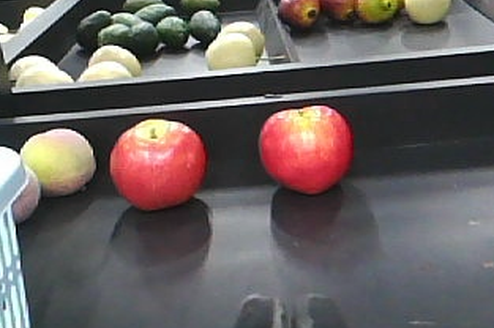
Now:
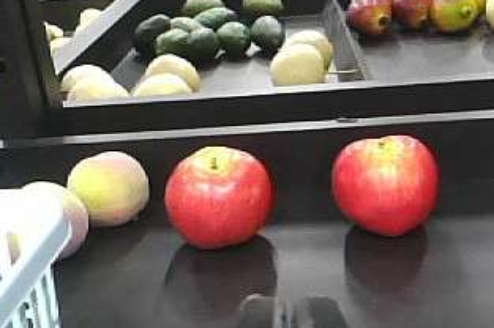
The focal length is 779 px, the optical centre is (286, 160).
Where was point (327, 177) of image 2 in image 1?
[255, 145]
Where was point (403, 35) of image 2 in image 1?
[330, 27]
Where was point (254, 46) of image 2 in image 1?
[192, 39]
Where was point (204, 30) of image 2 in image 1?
[144, 24]
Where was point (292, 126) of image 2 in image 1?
[224, 103]
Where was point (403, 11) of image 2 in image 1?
[330, 5]
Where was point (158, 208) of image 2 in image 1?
[104, 179]
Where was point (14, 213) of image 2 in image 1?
out of view
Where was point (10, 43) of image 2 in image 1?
out of view
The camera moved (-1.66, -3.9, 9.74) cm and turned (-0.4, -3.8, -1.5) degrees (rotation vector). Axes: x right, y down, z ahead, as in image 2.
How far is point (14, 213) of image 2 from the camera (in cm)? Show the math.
In image 1: out of view, so can't triangulate
Depth by eye ≈ 49.4 cm
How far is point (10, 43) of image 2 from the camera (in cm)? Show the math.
In image 1: out of view, so can't triangulate
Depth by eye ≈ 83.1 cm
